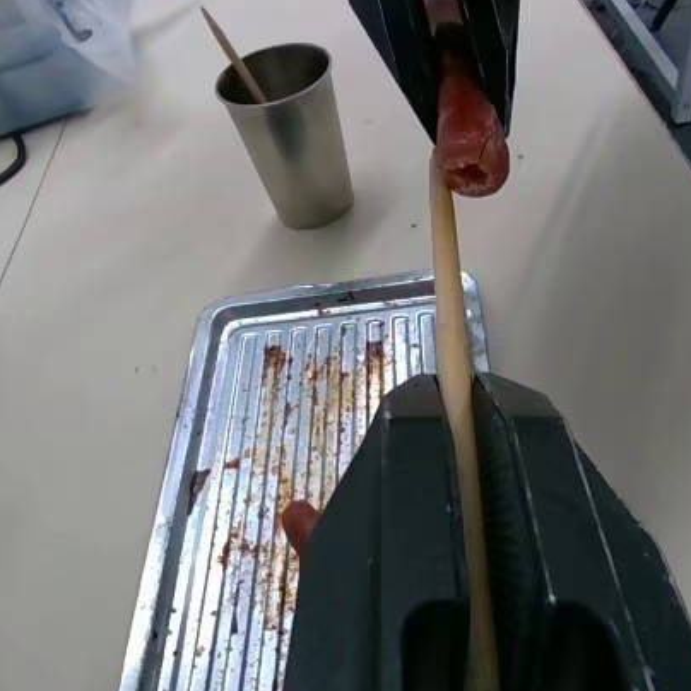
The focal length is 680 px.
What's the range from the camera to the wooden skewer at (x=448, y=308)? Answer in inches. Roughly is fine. 4 in
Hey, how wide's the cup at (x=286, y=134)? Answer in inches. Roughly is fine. 2 in
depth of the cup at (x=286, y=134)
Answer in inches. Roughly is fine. 13 in
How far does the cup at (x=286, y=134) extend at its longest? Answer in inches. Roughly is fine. 4 in
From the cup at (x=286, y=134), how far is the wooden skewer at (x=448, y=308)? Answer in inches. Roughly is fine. 10 in
